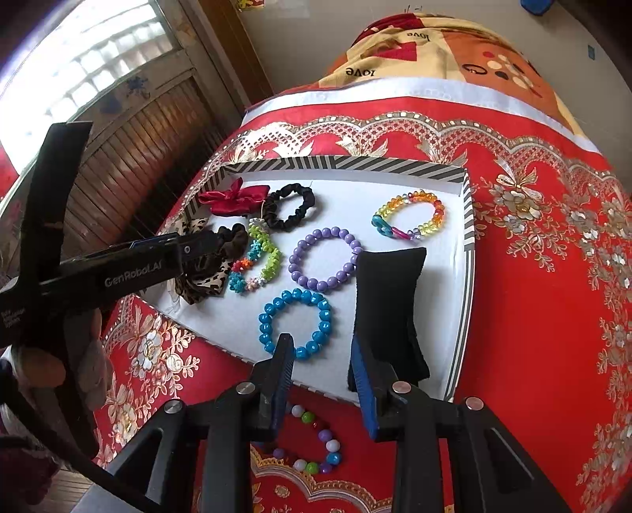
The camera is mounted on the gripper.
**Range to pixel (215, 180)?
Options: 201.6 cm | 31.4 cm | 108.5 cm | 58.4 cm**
31.4 cm

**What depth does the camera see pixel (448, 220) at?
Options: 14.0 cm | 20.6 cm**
20.6 cm

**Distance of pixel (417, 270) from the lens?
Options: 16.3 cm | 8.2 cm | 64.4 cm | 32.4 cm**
16.3 cm

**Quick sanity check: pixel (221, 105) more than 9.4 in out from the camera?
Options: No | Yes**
Yes

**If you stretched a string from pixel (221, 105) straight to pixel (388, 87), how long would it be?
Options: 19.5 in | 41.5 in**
19.5 in

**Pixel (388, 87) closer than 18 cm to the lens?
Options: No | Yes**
No

